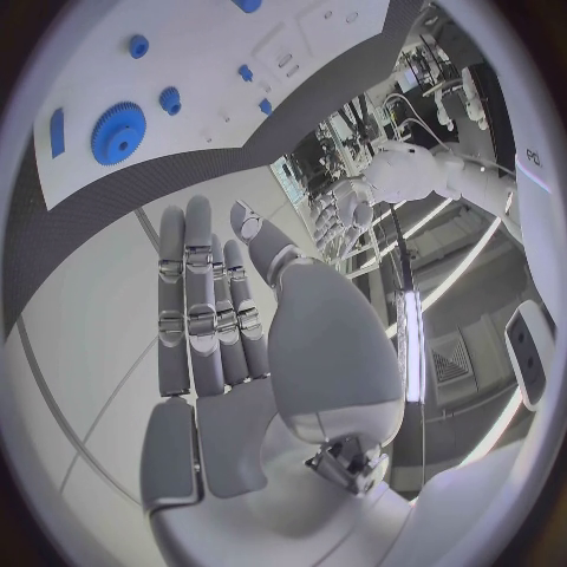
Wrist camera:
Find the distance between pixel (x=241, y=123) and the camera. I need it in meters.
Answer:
It's about 0.232 meters away.
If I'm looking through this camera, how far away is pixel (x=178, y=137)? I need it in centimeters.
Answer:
About 15.5 centimeters.
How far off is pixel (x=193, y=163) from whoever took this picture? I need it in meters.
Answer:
Estimated at 0.244 meters.
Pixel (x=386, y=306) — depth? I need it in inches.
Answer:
84.8 inches or so.
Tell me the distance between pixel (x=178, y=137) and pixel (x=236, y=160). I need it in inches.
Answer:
About 9.8 inches apart.
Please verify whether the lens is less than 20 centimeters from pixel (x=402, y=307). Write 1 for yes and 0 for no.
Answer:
0
